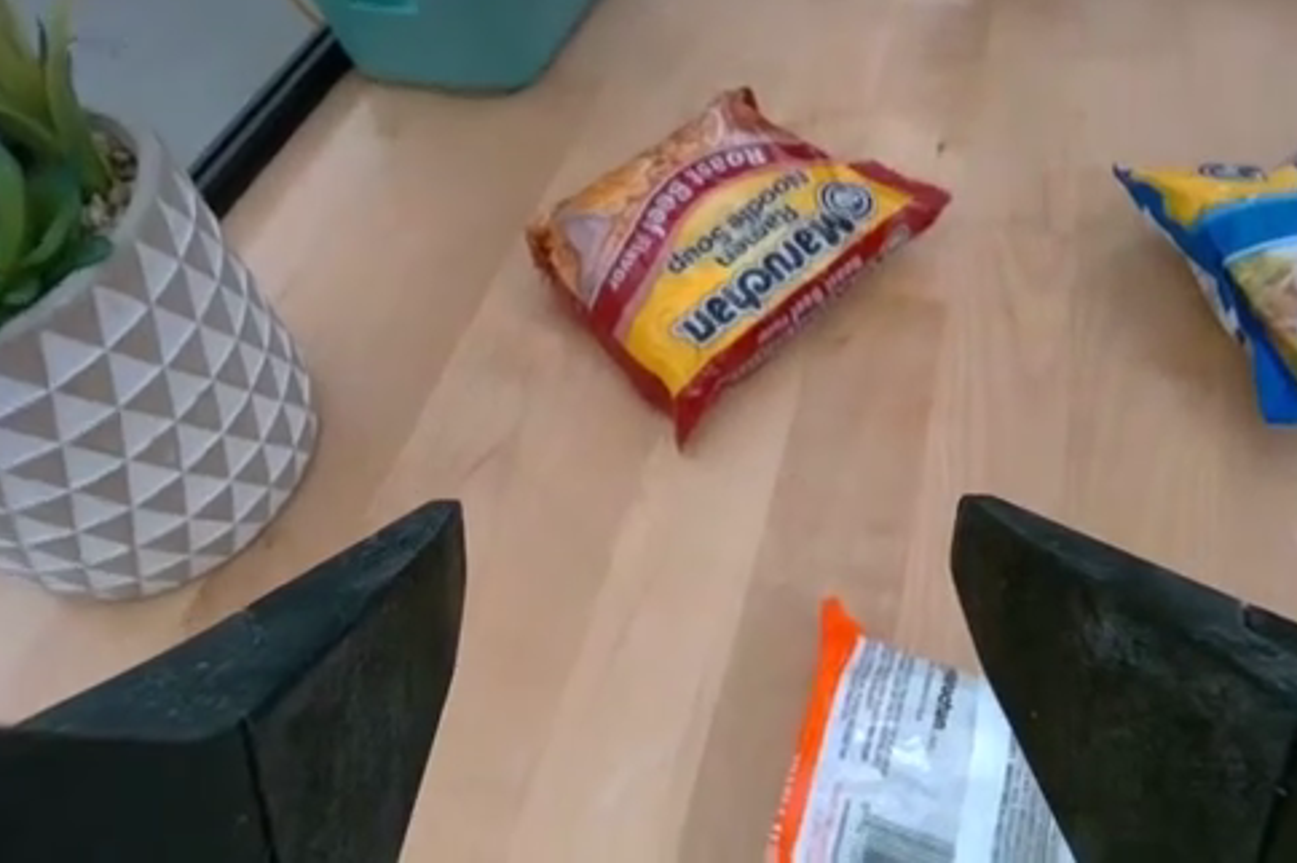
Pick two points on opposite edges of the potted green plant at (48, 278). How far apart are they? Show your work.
Real size ≈ 17.5 cm
Endpoints: (48, 14), (48, 585)
Size in pixels = 585 - 14 = 571 px
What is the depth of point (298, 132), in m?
0.466
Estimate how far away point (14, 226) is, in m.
0.223
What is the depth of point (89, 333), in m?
0.228
